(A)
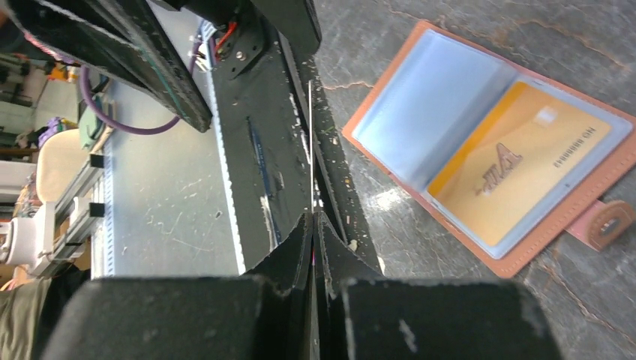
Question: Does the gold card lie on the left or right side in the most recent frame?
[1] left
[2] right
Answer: [2]

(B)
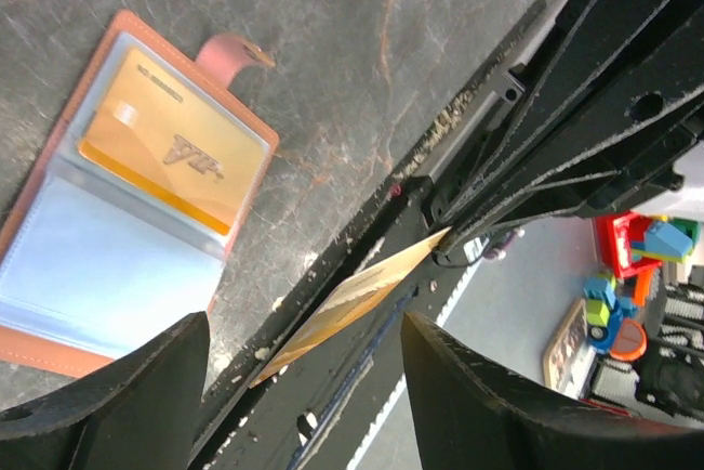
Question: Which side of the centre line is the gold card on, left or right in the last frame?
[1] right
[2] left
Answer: [2]

